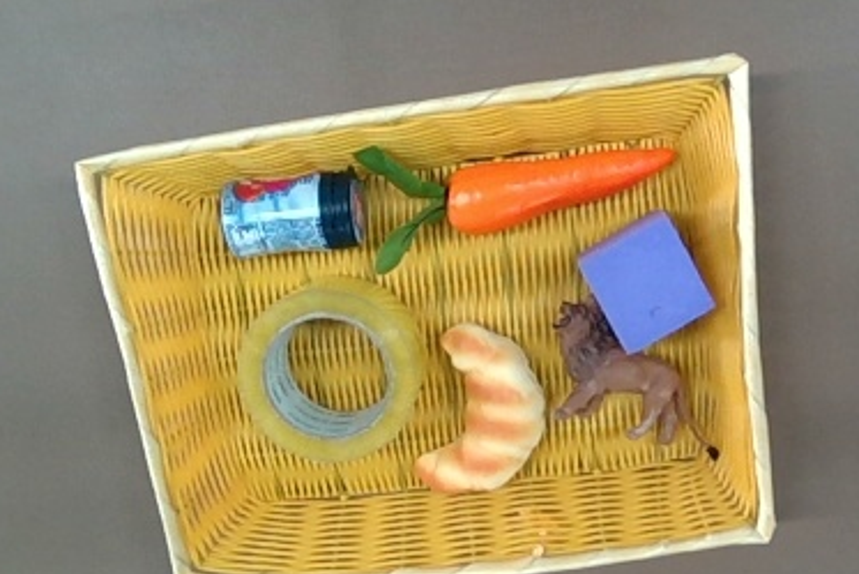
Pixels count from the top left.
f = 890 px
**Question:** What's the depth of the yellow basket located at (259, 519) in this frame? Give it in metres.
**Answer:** Roughly 0.620 m.

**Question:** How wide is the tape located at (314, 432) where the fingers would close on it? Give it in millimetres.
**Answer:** It's about 116 mm across.

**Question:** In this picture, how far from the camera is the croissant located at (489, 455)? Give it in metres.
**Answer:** About 0.577 m.

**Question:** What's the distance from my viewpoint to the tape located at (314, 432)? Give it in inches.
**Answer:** Roughly 22.5 in.

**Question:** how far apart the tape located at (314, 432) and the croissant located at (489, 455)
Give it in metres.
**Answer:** Just about 0.113 m.

